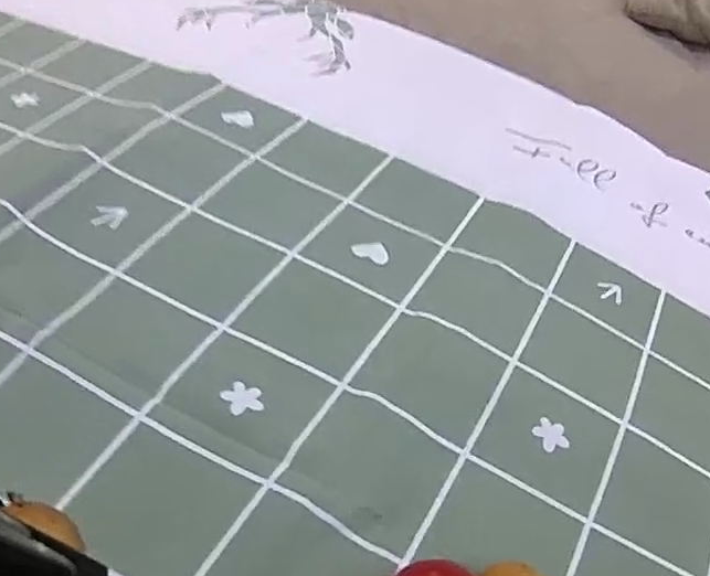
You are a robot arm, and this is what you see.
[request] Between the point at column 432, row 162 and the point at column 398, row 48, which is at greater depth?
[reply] The point at column 398, row 48.
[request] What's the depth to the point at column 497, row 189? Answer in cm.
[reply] 39.6cm.
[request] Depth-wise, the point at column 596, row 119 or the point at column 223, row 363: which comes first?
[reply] The point at column 223, row 363.
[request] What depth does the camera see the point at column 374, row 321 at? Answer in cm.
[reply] 30.6cm.
